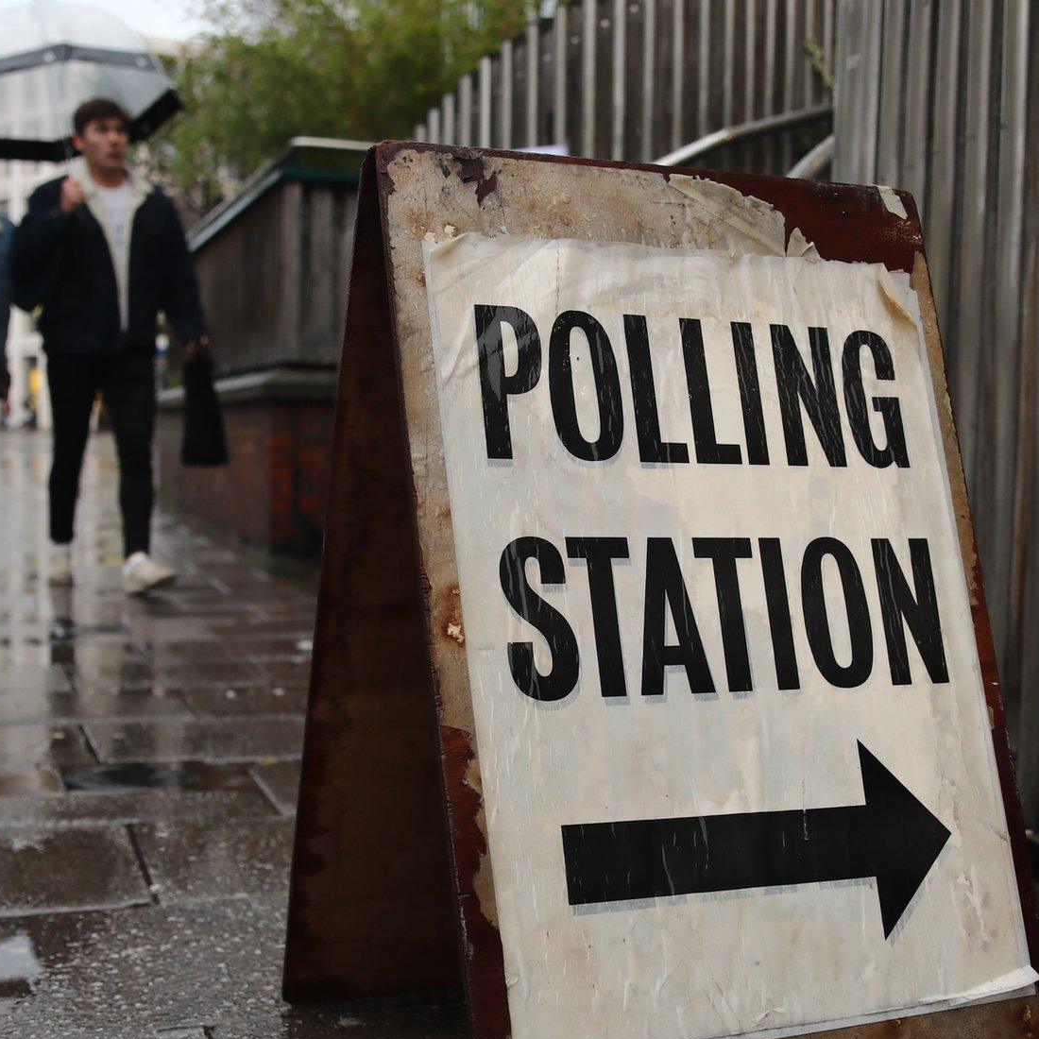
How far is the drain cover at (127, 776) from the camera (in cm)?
412.1
